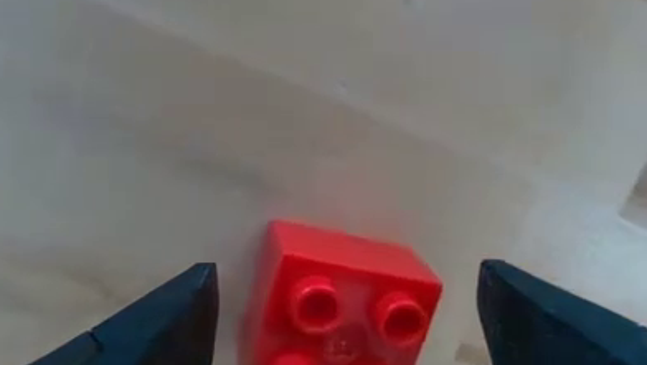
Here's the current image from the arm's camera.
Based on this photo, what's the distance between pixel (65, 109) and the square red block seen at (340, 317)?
6.3 cm
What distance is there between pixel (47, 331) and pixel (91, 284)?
1.4 cm
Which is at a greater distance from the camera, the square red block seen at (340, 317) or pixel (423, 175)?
pixel (423, 175)
